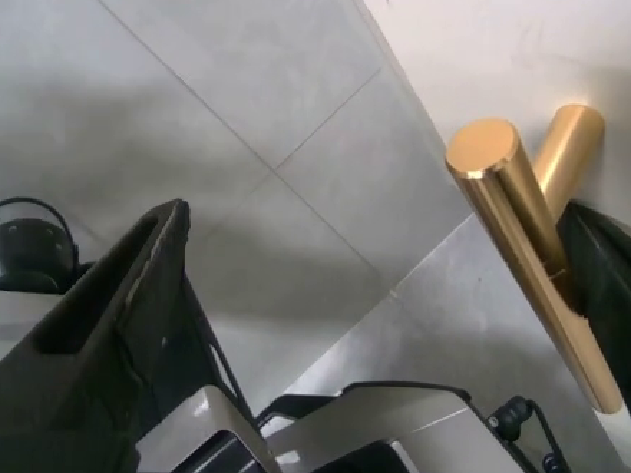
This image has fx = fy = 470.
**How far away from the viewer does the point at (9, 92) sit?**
0.678 metres

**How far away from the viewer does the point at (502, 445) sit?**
0.686 metres

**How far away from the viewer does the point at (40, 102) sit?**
0.697 metres

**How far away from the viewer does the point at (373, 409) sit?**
0.805 metres

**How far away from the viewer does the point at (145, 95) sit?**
0.740 metres

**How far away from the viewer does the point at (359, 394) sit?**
0.832 metres

